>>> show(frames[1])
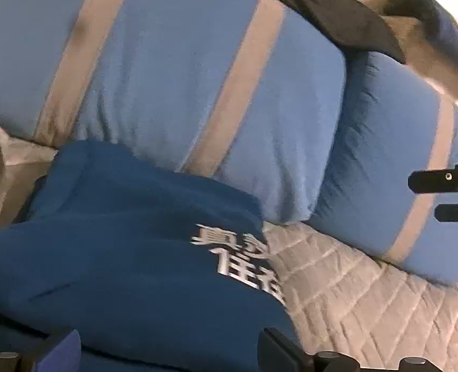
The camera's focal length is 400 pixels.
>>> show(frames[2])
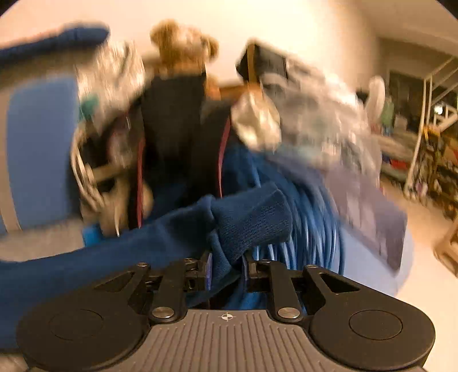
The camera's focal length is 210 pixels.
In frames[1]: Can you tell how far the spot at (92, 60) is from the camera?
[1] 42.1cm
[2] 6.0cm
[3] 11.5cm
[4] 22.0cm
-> [1] 42.1cm
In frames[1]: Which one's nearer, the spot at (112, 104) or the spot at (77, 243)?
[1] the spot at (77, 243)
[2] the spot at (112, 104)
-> [1] the spot at (77, 243)
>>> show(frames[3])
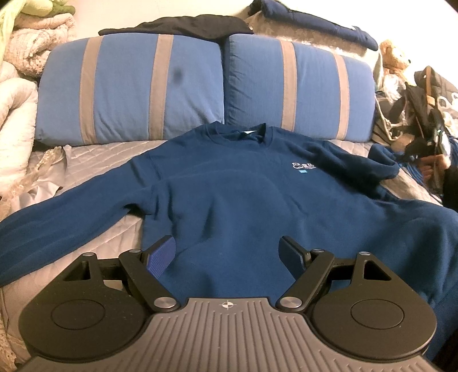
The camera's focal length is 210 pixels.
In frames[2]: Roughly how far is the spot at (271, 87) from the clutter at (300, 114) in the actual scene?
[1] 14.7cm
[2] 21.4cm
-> [1] 14.7cm
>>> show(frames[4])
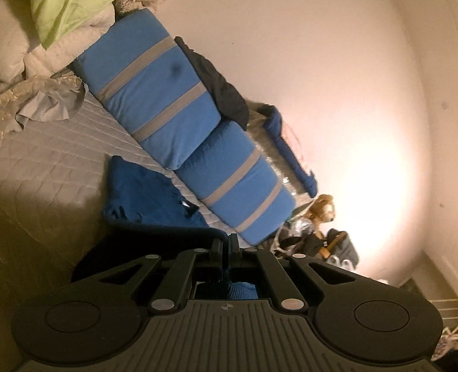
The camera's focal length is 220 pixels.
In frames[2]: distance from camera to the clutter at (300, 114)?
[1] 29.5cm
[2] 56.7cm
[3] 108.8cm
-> [2] 56.7cm
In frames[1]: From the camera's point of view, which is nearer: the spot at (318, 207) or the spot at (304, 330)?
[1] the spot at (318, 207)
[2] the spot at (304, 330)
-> [2] the spot at (304, 330)
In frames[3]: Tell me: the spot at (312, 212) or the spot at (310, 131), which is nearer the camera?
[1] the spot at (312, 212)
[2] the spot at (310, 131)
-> [1] the spot at (312, 212)
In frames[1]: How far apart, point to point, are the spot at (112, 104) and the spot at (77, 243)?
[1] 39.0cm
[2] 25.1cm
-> [2] 25.1cm
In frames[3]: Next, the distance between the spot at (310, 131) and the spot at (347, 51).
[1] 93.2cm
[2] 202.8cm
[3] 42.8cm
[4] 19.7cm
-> [3] 42.8cm
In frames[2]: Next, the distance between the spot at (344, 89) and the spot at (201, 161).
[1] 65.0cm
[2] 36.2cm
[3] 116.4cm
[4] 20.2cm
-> [1] 65.0cm
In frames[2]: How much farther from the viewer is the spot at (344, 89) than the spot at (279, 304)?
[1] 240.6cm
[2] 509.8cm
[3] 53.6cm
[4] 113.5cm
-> [3] 53.6cm
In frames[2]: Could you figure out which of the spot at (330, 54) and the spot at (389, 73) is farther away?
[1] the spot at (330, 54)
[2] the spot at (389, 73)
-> [2] the spot at (389, 73)
